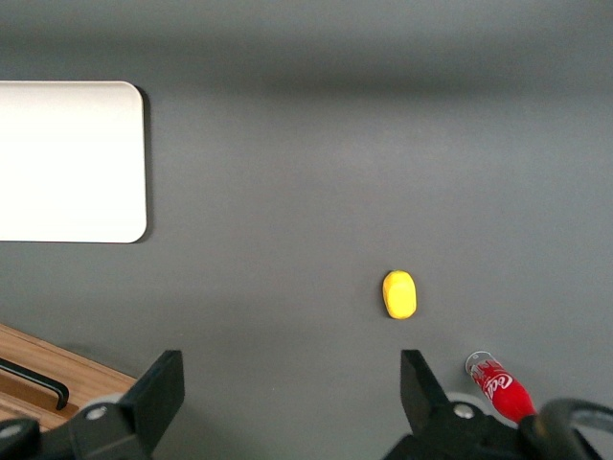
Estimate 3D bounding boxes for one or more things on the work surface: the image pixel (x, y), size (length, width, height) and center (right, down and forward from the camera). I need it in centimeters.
- yellow oval object: [399, 291]; [7.3, 5.0, 4.2]; [15.0, 10.3, 60.3] cm

